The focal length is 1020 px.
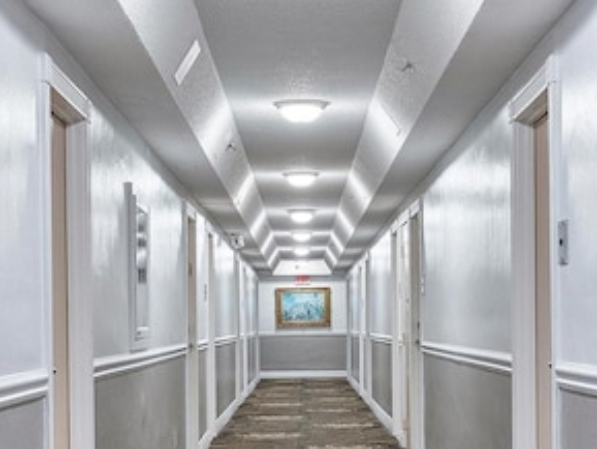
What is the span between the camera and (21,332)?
11.6 ft

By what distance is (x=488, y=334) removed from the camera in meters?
5.50

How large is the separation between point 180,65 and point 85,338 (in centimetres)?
146

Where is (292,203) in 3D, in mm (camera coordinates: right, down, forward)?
(-74, -242, 12506)

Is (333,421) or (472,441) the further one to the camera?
(333,421)

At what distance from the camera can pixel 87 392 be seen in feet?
15.0

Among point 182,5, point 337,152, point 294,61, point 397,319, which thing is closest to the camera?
point 182,5

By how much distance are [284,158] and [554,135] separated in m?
5.33

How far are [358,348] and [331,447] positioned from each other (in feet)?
27.8

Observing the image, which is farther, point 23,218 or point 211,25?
point 211,25

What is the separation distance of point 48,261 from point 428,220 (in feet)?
15.6

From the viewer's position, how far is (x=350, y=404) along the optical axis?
15.4 m

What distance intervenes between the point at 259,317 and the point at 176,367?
1453 centimetres

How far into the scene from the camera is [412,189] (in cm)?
897

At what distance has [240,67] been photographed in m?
6.14

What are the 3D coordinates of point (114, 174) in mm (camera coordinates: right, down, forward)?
(-967, -256, 5441)

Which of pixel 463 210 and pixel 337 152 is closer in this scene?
pixel 463 210

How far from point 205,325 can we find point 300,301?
13.1 m

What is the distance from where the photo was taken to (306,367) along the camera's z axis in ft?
75.9

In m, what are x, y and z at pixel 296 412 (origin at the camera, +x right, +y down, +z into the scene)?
(-0.03, 2.61, 14.03)

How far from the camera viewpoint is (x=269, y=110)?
7.25 m

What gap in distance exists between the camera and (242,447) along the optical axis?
10.1 metres

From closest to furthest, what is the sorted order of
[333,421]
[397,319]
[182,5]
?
[182,5] → [397,319] → [333,421]
